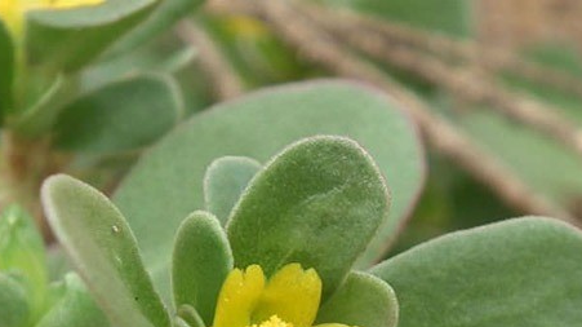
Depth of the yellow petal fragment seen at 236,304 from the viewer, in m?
About 0.087 metres

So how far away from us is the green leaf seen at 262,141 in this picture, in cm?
About 9.9 centimetres

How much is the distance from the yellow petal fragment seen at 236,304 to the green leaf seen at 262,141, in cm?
About 1.5 centimetres

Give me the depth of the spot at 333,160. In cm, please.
About 8.3 centimetres

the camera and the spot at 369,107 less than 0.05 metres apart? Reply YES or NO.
NO

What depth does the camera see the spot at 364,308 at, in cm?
About 8.6 centimetres

